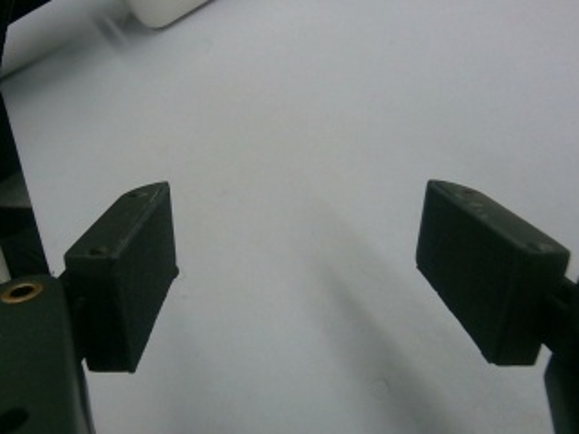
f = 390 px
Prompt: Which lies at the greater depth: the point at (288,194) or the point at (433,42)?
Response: point at (433,42)

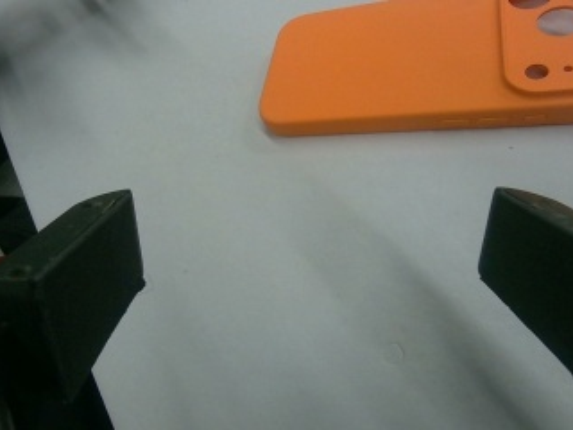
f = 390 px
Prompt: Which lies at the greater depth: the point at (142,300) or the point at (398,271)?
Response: point at (142,300)

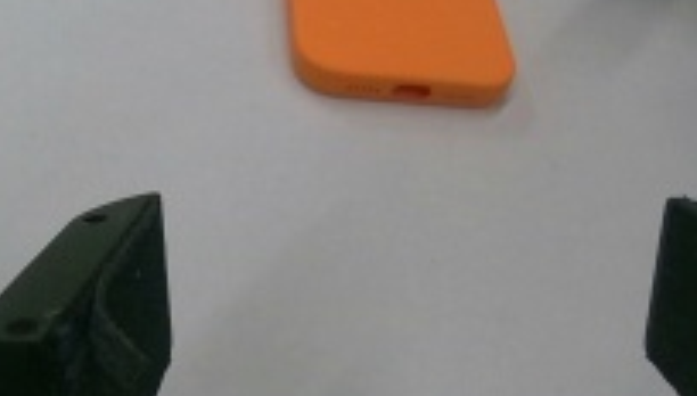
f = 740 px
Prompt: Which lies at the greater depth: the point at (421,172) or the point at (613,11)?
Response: point at (613,11)

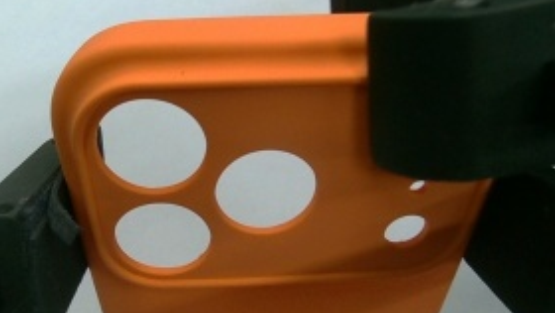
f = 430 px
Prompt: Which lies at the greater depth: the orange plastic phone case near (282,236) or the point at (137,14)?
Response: point at (137,14)

